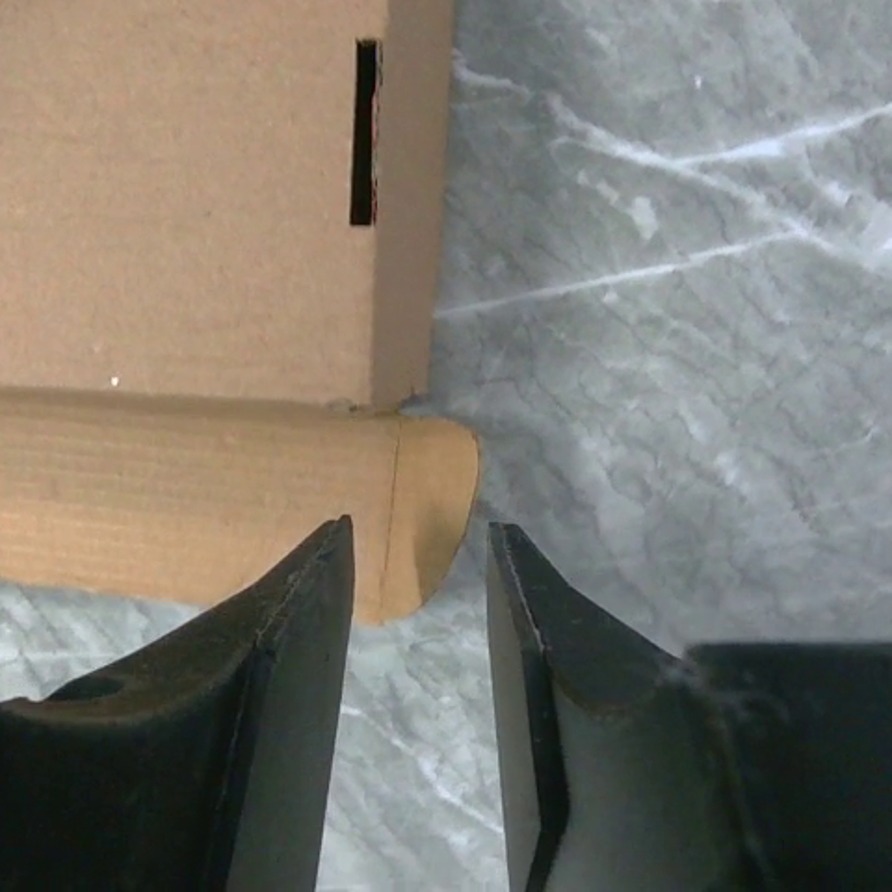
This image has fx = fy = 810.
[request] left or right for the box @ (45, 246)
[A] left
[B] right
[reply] [A]
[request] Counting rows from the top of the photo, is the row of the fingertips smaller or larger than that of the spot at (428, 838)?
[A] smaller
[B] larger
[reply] [A]
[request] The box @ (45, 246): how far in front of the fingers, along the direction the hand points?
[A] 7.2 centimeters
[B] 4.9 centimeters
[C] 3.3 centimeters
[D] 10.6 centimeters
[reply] [C]
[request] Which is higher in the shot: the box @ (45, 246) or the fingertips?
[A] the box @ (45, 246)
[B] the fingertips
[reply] [A]
